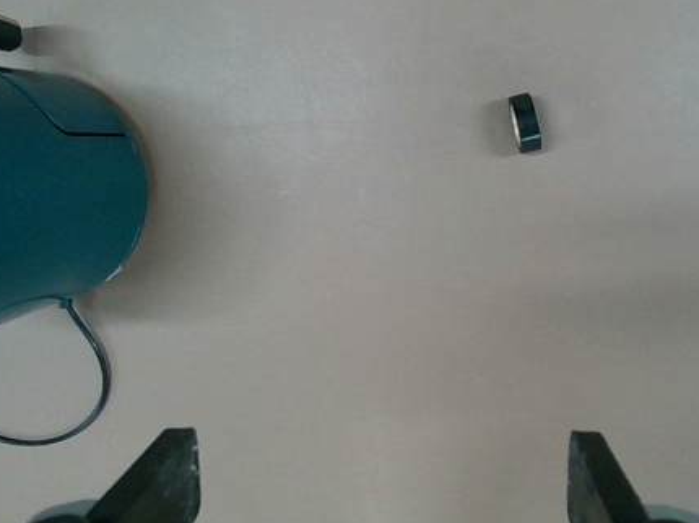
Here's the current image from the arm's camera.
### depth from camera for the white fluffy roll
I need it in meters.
Can't see any white fluffy roll

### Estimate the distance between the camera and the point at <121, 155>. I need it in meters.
0.609 metres

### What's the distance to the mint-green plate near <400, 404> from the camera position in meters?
Not visible

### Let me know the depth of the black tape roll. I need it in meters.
0.557 metres

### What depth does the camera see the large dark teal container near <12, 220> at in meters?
0.466 metres

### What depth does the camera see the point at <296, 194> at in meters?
0.640 metres

